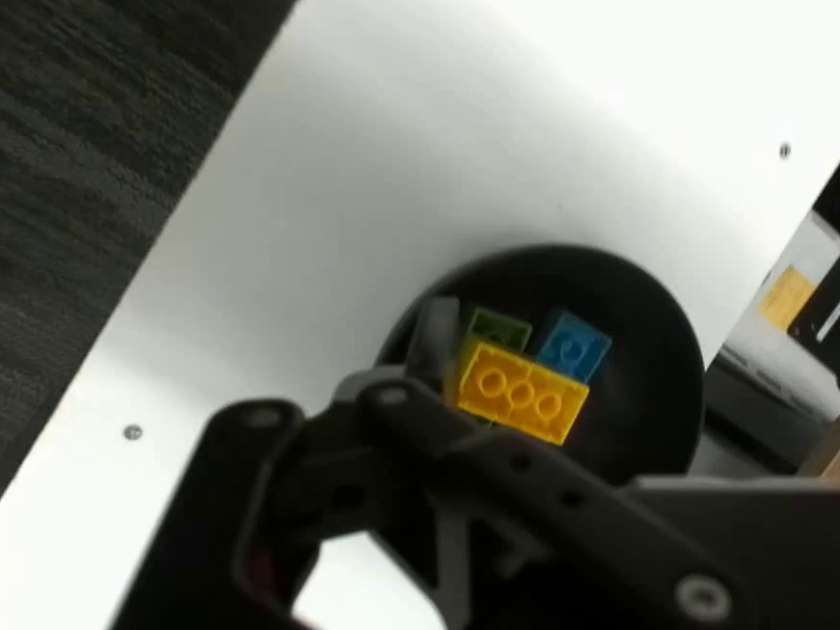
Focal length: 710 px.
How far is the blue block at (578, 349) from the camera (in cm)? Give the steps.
Actual size ~ 3.7 cm
Edge pixels: (542, 332), (603, 362)
Apparent size = sqrt((603 - 542)**2 + (362 - 332)**2) = 68 px
Distance from the camera = focal length * actual size / apparent size = 710 * 3.7 / 68 = 38.6 cm
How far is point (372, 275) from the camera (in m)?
0.351
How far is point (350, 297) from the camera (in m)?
0.350
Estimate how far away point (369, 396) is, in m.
0.112
